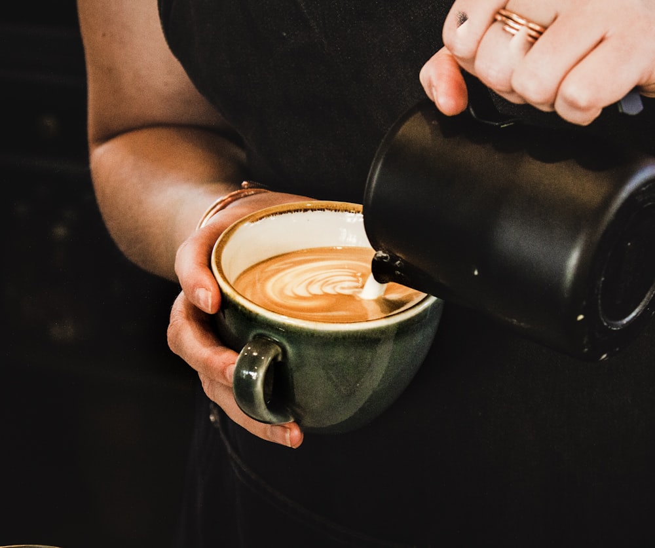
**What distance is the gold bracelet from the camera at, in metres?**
0.556

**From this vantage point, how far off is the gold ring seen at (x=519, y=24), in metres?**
0.343

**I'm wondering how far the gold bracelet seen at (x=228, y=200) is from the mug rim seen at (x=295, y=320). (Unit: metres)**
0.178

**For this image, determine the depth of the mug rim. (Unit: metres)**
0.394

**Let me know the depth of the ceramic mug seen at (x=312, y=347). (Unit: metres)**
0.397

